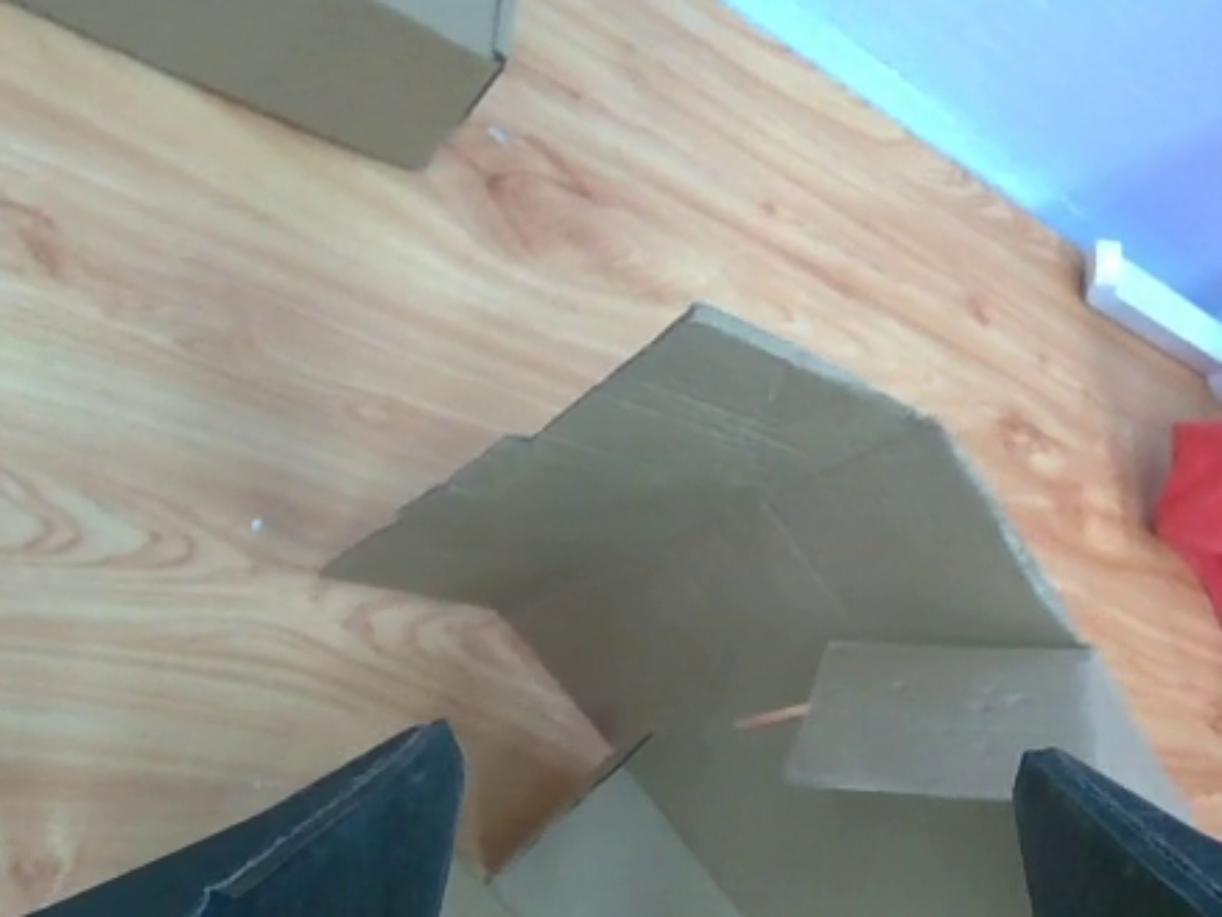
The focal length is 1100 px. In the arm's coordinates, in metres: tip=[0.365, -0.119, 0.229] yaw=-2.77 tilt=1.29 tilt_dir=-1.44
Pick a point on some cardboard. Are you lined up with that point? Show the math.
Cardboard: pixel (370, 43)
Where the gripper would land if lowered vertically: (263, 864)
Offset right in the picture ~ -0.023 m (measured in the arm's xy plane; from this camera angle, the point appears right of the landing spot)
Offset up in the picture ~ 0.240 m
Picture right, in the arm's axes = (cos(yaw), sin(yaw)) = (cos(-2.77), sin(-2.77)) = (-0.932, -0.363)
Picture up, in the arm's axes = (-sin(yaw), cos(yaw)) = (0.363, -0.932)
Move = offset right * picture right + offset up * picture up = -0.023 * (-0.932, -0.363) + 0.240 * (0.363, -0.932) = (0.109, -0.215) m
Target = tip + move = (0.365, -0.119) + (0.109, -0.215) = (0.474, -0.334) m
Distance to move = sqrt(0.109**2 + (-0.215)**2) = 0.241 m
Lined up (within 0.02 m)? 0.241 >= 0.02, so no
